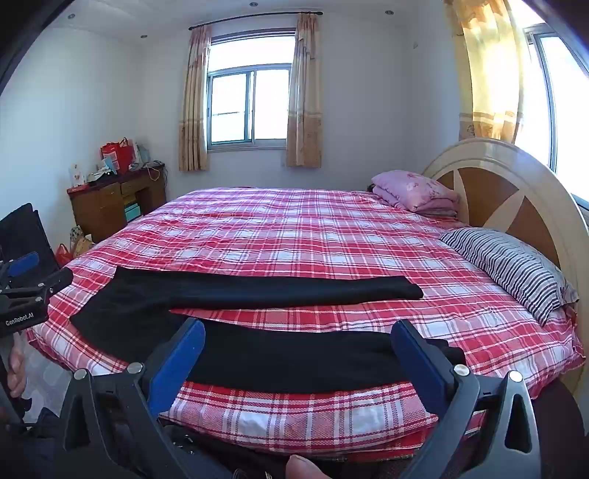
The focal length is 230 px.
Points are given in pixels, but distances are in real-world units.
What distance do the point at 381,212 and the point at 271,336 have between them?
0.978 metres

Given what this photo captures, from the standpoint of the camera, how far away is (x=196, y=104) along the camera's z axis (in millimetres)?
1953

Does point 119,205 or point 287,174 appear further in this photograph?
point 287,174

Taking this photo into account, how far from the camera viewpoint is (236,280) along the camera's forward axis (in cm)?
56.5

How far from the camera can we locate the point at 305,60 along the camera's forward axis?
66.87 inches

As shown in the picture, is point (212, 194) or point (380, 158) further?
point (380, 158)

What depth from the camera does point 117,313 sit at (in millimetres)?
385

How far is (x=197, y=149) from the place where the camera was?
218.7 centimetres

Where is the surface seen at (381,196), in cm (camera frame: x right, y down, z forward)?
(58.6, -39.3, 146.3)

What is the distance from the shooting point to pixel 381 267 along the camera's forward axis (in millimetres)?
644

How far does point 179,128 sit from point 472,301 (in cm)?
286.2

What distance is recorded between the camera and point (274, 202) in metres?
1.255

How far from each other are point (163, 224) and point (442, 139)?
195.6cm

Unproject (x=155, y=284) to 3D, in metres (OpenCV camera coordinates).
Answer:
(-0.371, 0.082, 0.514)

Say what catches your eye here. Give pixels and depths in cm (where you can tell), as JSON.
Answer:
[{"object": "striped pillow", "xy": [515, 269]}, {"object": "curved wooden headboard", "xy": [497, 184]}, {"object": "round bed", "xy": [331, 236], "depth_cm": 83.3}]

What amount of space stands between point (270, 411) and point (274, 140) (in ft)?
8.144

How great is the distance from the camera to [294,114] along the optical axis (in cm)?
199.8

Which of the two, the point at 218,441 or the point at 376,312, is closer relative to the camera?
the point at 218,441
